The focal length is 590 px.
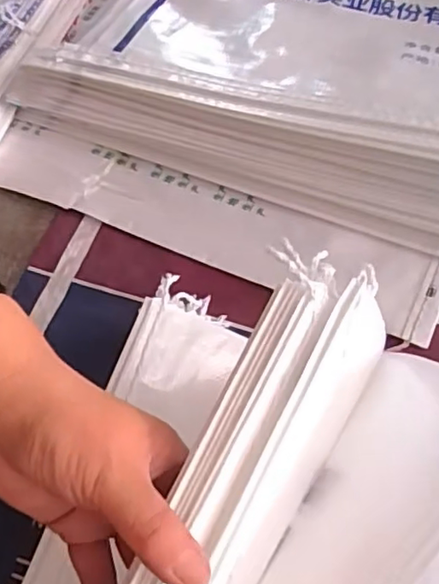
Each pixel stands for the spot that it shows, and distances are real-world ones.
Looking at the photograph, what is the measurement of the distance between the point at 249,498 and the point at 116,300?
0.303 m

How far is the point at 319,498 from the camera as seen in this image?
35.3 centimetres

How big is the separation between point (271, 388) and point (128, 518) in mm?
91

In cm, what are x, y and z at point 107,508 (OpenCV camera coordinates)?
(-4.9, 9.5, 26.3)

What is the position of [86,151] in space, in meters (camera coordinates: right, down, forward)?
(-0.142, -0.152, 0.642)

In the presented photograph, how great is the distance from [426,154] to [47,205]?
37.0 cm

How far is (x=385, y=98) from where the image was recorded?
539 mm

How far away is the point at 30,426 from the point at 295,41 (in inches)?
19.94

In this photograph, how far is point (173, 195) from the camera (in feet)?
1.988

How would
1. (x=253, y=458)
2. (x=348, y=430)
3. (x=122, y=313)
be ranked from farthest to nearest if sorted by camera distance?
(x=122, y=313) > (x=348, y=430) > (x=253, y=458)

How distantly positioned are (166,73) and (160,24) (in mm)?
102

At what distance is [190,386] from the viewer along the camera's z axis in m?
0.449

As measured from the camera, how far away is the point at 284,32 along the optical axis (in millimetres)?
629

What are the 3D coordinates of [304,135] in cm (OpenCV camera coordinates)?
(7.9, -14.5, 54.0)

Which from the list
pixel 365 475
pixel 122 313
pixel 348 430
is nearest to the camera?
pixel 365 475

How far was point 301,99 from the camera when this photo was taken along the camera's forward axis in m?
0.552

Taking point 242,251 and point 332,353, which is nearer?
point 332,353

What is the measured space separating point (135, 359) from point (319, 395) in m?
0.178

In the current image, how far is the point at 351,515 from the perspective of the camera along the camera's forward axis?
325mm

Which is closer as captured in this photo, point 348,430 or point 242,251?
point 348,430

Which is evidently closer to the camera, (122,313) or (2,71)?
(122,313)

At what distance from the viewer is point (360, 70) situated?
0.574 meters

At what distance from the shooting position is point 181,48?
61.2cm
